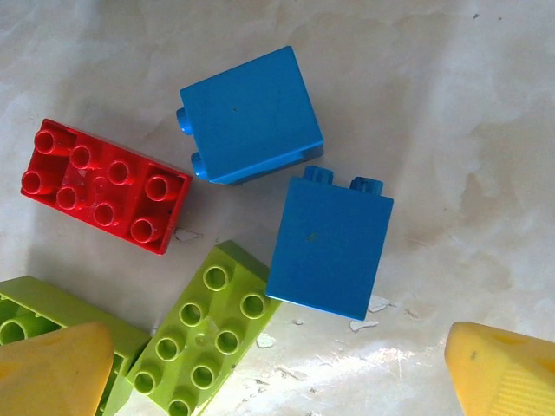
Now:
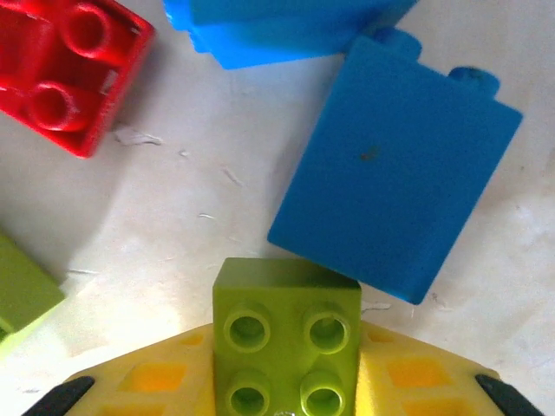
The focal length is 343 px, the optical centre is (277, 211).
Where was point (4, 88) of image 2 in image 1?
[116, 224]
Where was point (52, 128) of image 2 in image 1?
[143, 242]
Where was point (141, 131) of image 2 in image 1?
[191, 231]
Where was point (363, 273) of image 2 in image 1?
[325, 297]
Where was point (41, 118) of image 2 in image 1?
[137, 237]
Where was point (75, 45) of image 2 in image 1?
[151, 196]
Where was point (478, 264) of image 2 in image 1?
[433, 283]
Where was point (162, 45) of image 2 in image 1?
[197, 179]
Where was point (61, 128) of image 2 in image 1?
[148, 241]
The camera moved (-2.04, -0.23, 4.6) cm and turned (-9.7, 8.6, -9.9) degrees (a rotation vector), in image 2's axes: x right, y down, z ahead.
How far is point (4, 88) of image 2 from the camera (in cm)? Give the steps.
Same point in image 1: (116, 224)
Lens distortion: small
Without the rotation = (116, 224) rotated by (9.7, -8.6, 9.9) degrees = (50, 129)
Parallax in x = 50 - 4 = 46 px
Pixels from centre = 50 - 277 = -227 px
Depth = (focal length · move right - pixels from centre · move ahead) / parallax = (343 · (-2.04) - (-227) · 4.6) / 46 = (-699.72 - (-1044.2)) / 46 = 344.48 / 46 = 7.5 cm
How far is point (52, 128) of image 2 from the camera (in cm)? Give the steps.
Same point in image 1: (143, 242)
Lens distortion: small
Without the rotation = (143, 242) rotated by (9.7, -8.6, 9.9) degrees = (80, 154)
Parallax in x = 80 - 52 = 28 px
Pixels from centre = 80 - 277 = -197 px
Depth = (focal length · move right - pixels from centre · move ahead) / parallax = (343 · (-2.04) - (-197) · 4.6) / 28 = (-699.72 - (-906.2)) / 28 = 206.48 / 28 = 7.4 cm
